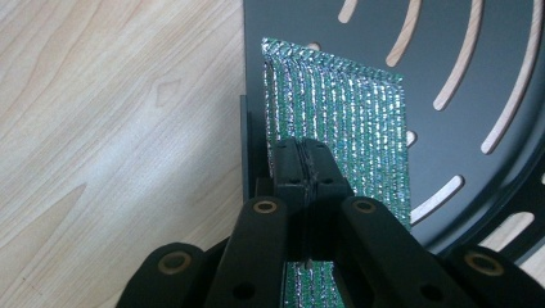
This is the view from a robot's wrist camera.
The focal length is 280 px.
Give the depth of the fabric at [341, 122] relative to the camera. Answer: The depth is 0.143 meters.
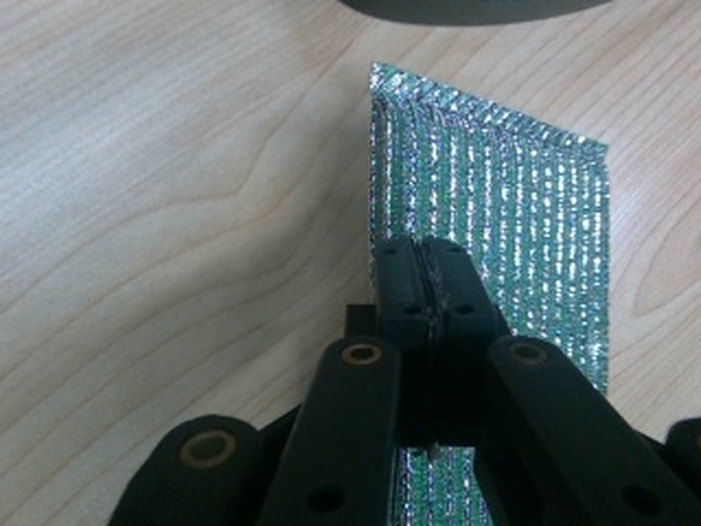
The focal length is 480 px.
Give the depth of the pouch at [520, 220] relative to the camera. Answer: The depth is 0.143 meters.
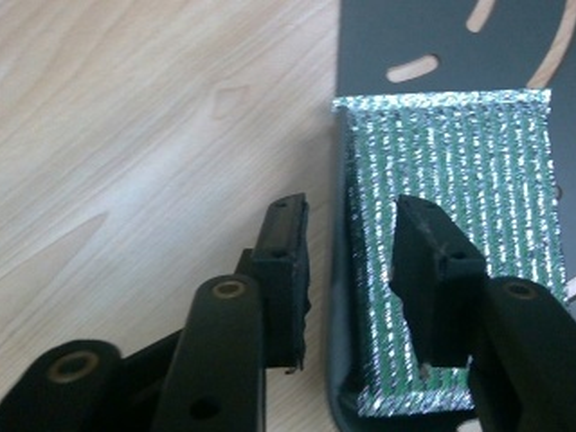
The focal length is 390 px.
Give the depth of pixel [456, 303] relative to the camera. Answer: The depth is 0.074 meters.
